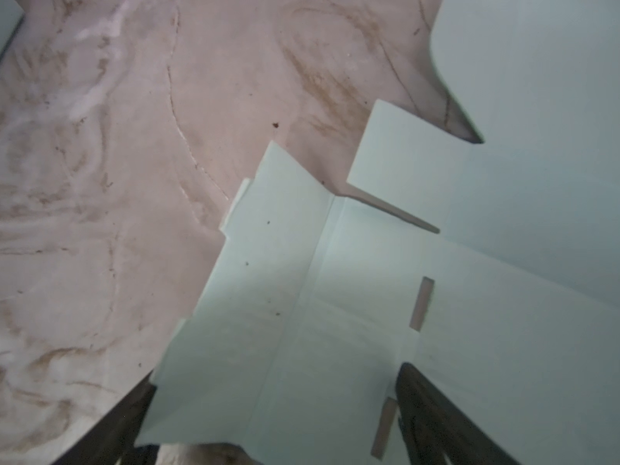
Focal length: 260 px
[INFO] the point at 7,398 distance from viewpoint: 10 cm
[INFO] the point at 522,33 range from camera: 14 cm
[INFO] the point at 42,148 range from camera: 12 cm
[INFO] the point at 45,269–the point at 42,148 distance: 6 cm
